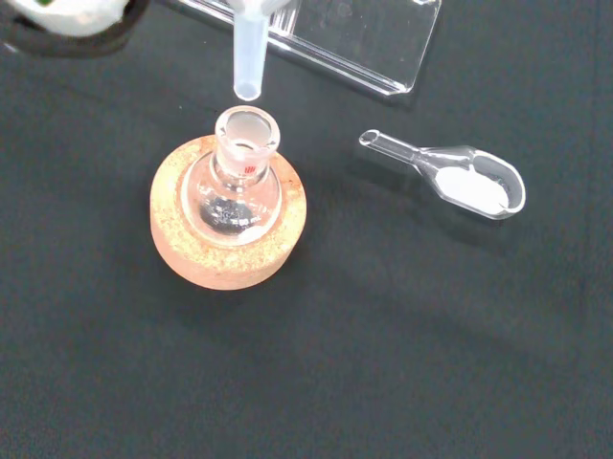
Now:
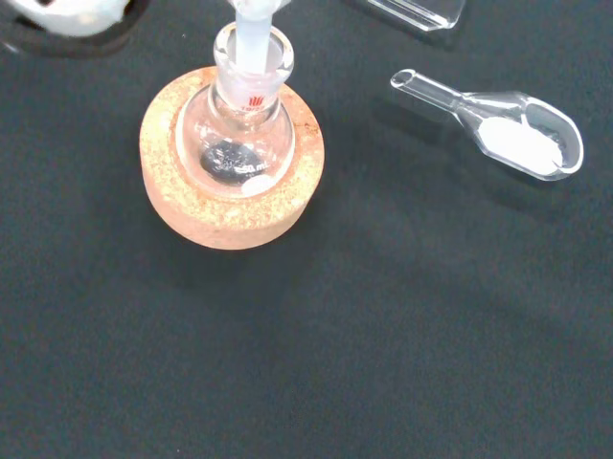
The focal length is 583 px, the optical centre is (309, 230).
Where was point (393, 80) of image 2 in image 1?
[361, 139]
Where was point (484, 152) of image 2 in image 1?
[441, 197]
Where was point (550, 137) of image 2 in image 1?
[496, 182]
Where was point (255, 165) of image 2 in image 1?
[249, 219]
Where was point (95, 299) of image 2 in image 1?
[114, 338]
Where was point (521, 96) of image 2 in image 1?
[469, 149]
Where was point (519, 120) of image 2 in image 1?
[468, 170]
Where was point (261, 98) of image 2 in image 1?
[254, 167]
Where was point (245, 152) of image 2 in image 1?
[241, 208]
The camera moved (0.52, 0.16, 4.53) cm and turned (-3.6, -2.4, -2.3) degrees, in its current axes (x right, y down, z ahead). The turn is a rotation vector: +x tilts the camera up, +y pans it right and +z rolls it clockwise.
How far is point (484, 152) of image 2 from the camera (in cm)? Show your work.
Match in image 1: (441, 197)
Lens distortion: small
Corrected for the turn = (441, 197) rotated by (3.6, 2.4, 2.3) degrees = (470, 165)
Disparity in x = 470 - 484 = -14 px
Pixels from centre = 470 - 309 = 161 px
Depth = (focal length × move right - pixels from centre × move ahead) / disparity = (583 × 0.52 - 161 × 4.53) / (-14) = (303.16 - 729.33) / (-14) = -426.17 / (-14) = 30.4 cm
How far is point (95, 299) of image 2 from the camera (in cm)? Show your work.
Match in image 1: (114, 338)
Lens distortion: small
Corrected for the turn = (114, 338) rotated by (3.6, 2.4, 2.3) degrees = (139, 292)
Disparity in x = 139 - 95 = 44 px
Pixels from centre = 139 - 309 = -170 px
Depth = (focal length × move right - pixels from centre × move ahead) / disparity = (583 × 0.52 - (-170) × 4.53) / 44 = (303.16 - (-770.1)) / 44 = 1073.26 / 44 = 24.4 cm
